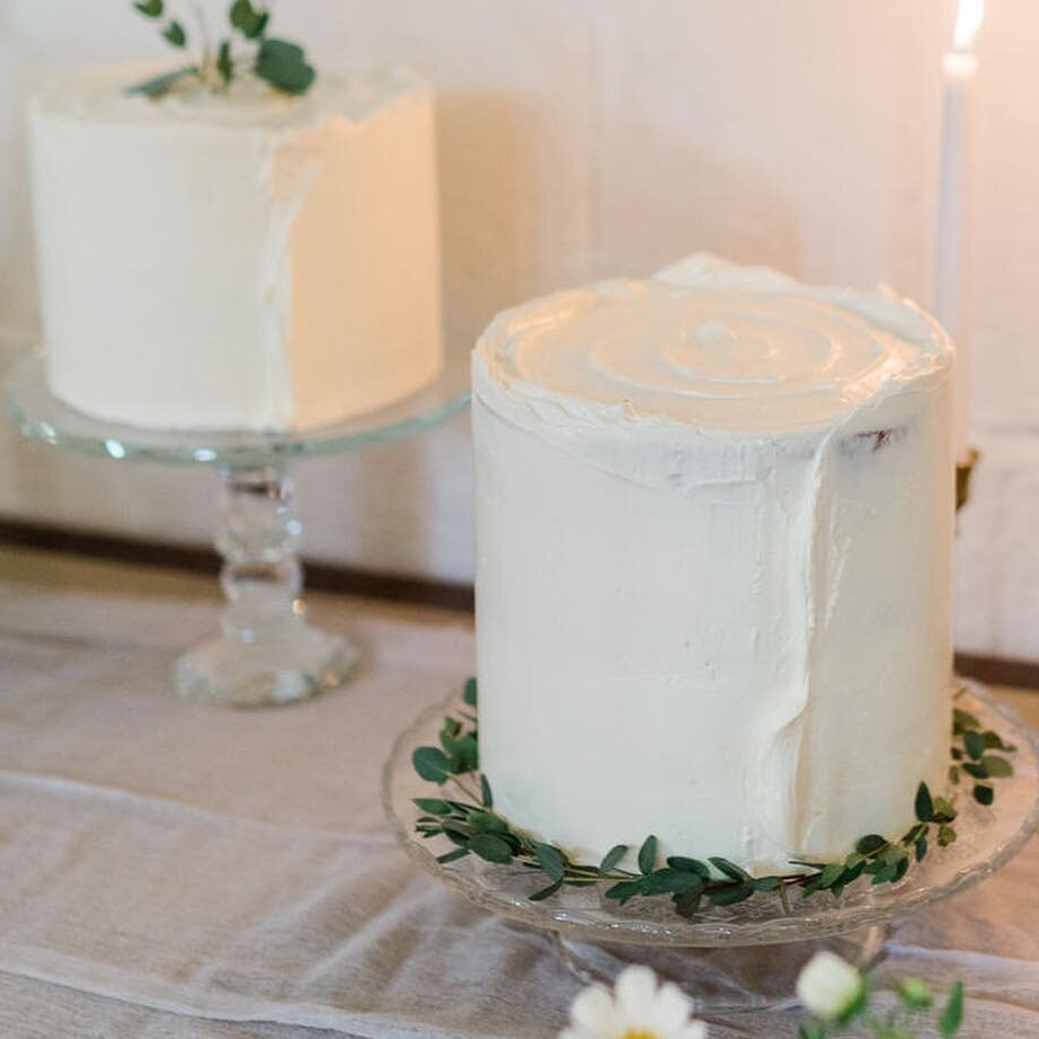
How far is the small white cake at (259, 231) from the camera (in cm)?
97.9
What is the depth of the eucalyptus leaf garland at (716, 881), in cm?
77.5
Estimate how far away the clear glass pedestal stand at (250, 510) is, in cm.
110.8
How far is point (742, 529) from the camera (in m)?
0.75
